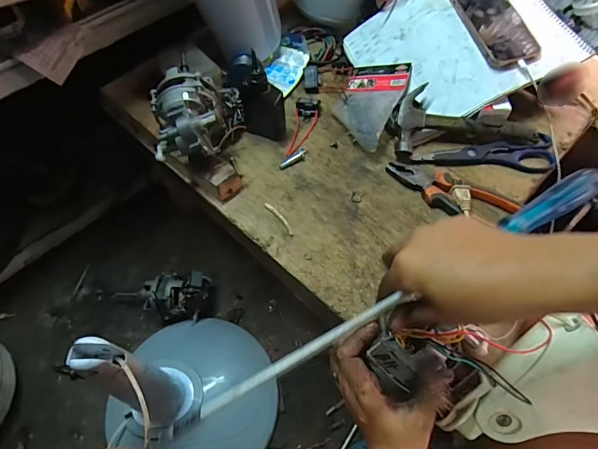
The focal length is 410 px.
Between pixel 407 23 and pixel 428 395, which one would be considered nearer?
pixel 428 395

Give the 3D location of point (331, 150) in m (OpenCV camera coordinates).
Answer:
(0.048, -0.112, 0.612)

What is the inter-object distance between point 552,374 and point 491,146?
0.351 metres

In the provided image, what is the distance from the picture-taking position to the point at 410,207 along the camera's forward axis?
21.81 inches

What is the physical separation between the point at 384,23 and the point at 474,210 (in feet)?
1.126

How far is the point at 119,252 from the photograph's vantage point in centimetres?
91.6

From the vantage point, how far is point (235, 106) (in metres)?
0.607

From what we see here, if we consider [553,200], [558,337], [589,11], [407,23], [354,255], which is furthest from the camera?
[589,11]

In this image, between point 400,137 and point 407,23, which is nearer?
point 400,137

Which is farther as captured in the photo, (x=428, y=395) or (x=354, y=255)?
(x=354, y=255)

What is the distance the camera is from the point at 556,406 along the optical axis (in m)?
0.356

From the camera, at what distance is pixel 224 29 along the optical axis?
2.148 feet

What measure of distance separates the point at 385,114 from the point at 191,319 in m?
0.525

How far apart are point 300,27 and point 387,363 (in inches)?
24.24

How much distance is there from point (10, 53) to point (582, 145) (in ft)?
3.294

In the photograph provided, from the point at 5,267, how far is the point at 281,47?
693 mm

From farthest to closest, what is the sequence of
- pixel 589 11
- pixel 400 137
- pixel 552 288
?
1. pixel 589 11
2. pixel 400 137
3. pixel 552 288

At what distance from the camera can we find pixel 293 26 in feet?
2.455

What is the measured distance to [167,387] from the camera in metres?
0.672

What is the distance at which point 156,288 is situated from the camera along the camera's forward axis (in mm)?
774

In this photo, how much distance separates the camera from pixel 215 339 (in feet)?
2.531

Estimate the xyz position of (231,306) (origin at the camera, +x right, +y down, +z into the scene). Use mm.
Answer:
(-139, 170, 844)

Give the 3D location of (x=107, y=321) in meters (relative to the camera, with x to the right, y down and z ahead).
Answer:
(-0.390, 0.199, 0.830)
